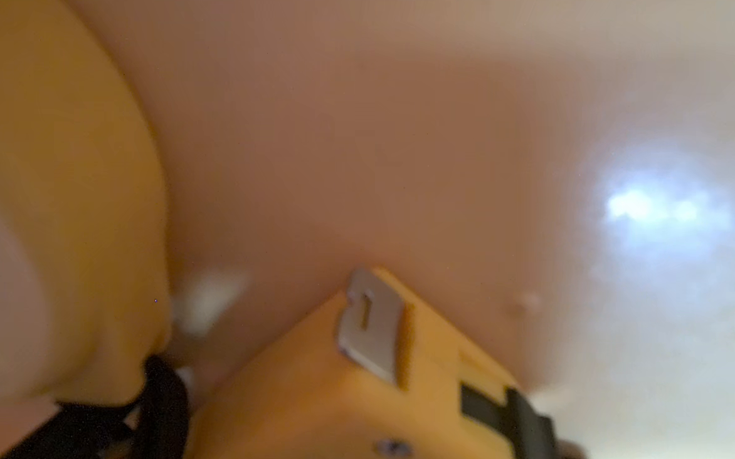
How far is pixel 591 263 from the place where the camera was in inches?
2.42

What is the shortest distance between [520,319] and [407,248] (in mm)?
23

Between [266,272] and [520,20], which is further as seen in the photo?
[266,272]

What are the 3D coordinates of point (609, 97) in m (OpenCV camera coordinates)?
(0.027, -0.014, 0.048)

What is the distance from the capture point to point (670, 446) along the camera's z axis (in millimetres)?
84

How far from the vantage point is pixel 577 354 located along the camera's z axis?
0.072 meters

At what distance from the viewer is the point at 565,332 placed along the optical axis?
7.0cm

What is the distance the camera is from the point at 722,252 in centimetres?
5.8

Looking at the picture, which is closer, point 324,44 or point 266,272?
point 324,44

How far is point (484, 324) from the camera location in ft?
0.233

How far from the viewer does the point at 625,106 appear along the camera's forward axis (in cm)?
4.9

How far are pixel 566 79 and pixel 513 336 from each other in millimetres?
41

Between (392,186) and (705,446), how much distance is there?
0.082 meters

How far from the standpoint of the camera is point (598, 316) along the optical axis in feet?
0.220

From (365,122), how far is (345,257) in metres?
0.021

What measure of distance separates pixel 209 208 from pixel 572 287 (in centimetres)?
5.6

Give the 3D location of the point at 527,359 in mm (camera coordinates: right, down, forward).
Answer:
(28, 22, 74)

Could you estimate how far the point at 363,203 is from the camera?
0.061 m

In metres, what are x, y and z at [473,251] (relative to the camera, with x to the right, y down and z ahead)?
(0.016, 0.003, 0.063)

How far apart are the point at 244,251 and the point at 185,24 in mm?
31
